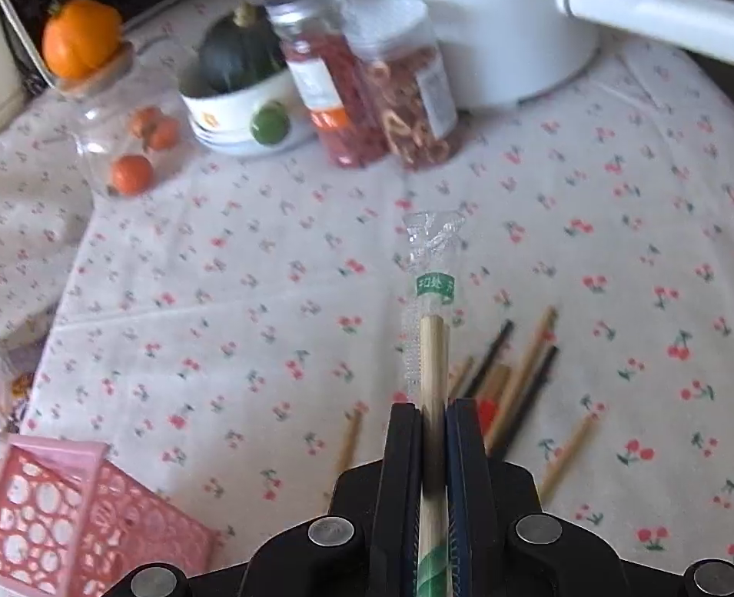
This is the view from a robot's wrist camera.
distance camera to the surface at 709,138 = 35.5 centimetres
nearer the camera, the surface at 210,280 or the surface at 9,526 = The surface at 9,526
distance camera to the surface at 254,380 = 35.6 centimetres
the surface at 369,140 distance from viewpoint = 44.0 centimetres
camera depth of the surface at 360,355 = 34.3 centimetres
